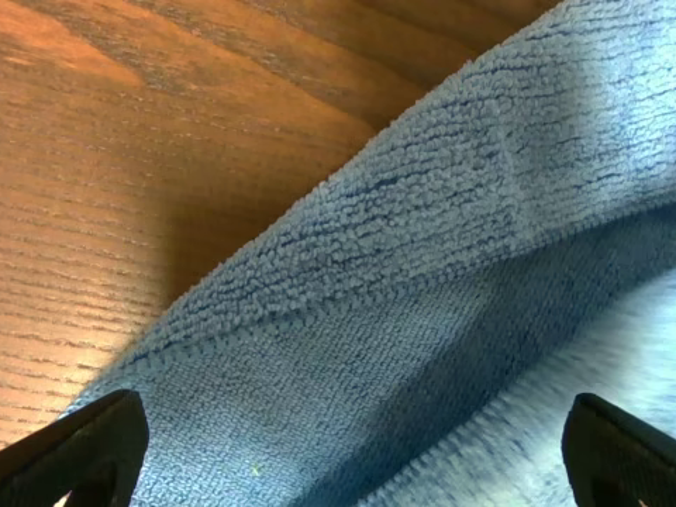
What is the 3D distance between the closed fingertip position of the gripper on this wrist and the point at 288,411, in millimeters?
38

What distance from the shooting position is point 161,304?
0.423 feet

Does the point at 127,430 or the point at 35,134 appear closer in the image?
the point at 127,430

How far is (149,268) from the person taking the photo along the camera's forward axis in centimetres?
12.8

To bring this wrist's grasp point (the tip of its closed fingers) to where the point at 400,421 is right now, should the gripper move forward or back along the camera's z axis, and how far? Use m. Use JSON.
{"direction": "forward", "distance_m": 0.038}

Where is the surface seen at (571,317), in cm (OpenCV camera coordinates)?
(7.1, 2.0, 13.7)

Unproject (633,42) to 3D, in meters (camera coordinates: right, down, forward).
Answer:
(0.087, -0.062, 0.130)

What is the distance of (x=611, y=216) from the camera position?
13.6 cm

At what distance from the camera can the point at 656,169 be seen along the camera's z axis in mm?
137

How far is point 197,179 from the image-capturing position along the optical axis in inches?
5.09

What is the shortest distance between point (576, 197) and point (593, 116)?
0.080 feet

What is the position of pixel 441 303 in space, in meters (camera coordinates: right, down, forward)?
(0.030, 0.014, 0.131)

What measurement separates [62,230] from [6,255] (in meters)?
0.016

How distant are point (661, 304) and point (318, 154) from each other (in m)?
0.117

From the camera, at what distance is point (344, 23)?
5.26 inches

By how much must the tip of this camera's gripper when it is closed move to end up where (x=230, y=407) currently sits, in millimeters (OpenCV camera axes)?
(-31, 8, 30)

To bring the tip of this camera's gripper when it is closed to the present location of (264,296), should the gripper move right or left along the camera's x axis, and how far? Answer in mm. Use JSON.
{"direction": "left", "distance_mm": 21}

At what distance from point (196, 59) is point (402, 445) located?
0.125 meters

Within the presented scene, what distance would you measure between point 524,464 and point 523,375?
2.6cm

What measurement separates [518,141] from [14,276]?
0.141 metres

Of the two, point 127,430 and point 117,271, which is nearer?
point 127,430

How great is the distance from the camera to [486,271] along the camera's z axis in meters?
0.131

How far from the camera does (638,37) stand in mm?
130

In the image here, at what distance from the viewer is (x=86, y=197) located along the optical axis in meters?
0.125

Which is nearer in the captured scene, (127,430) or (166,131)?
(127,430)
